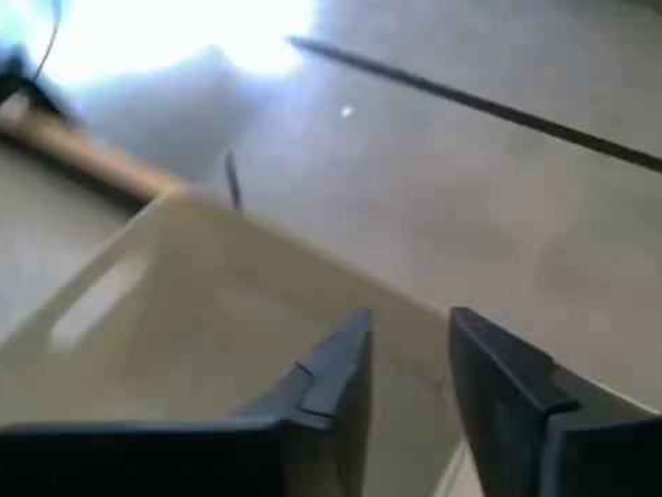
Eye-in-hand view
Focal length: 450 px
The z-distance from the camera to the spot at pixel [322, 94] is 146.6 centimeters.
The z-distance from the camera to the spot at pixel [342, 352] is 7.8 centimeters.
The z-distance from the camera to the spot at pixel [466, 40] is 164.7 centimeters.
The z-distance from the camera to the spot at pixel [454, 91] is 147.1 centimeters.
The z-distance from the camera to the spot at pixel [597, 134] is 132.6 centimeters.
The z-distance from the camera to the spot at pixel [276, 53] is 154.7 centimeters.
